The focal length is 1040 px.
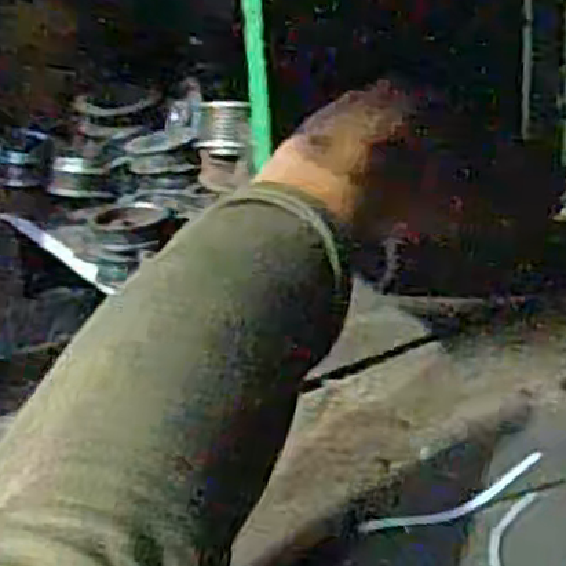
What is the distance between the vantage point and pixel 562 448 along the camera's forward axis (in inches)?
17.34

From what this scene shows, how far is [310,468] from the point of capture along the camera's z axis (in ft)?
1.437

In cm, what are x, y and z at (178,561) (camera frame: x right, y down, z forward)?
(-2.6, 7.0, 26.3)

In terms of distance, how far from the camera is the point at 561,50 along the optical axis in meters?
0.692

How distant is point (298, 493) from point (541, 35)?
40.8 centimetres

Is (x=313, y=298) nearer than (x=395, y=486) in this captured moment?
Yes

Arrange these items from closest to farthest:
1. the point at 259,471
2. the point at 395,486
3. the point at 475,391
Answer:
the point at 259,471, the point at 395,486, the point at 475,391

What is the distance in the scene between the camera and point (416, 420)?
1.582 ft

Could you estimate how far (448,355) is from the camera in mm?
544

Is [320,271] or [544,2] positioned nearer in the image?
[320,271]

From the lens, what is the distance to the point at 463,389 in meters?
0.510

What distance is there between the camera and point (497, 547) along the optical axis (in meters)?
0.373

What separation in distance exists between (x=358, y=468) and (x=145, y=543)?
19.6cm

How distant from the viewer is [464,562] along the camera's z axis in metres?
0.365

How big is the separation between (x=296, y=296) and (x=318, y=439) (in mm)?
119

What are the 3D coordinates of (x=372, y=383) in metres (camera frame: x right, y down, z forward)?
(0.044, 0.050, 0.515)

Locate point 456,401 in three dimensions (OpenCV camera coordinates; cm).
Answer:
(8.3, 5.7, 49.9)

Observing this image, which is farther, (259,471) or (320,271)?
(320,271)

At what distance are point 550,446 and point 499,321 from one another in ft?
0.488

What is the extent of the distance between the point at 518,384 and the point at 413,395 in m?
0.052

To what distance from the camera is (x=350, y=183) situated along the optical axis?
0.437 meters

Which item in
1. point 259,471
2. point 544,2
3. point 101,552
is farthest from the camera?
point 544,2
